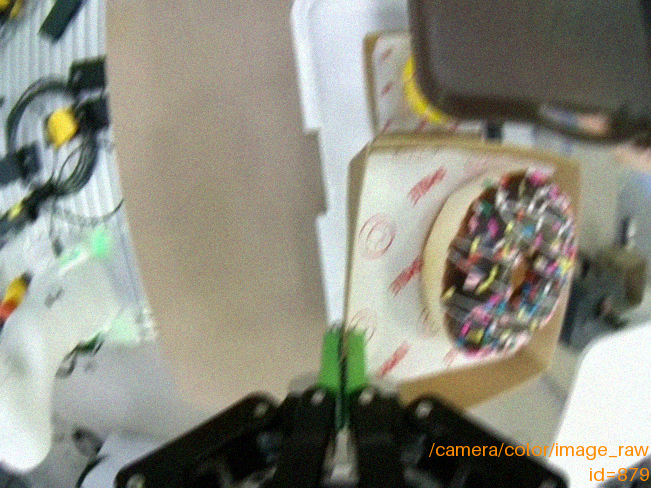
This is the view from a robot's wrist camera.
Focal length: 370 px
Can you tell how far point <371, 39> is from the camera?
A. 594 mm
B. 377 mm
B
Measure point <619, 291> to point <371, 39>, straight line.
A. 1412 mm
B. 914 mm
A
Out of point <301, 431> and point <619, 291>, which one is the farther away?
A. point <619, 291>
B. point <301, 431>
A
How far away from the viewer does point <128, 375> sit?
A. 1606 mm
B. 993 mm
A
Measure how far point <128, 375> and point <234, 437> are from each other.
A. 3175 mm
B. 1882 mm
B
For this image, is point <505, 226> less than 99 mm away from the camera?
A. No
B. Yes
A
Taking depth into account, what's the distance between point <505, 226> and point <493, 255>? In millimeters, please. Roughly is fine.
15 mm
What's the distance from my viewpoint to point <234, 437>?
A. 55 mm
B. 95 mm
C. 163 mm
B
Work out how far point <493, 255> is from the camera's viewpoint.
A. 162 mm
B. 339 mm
A
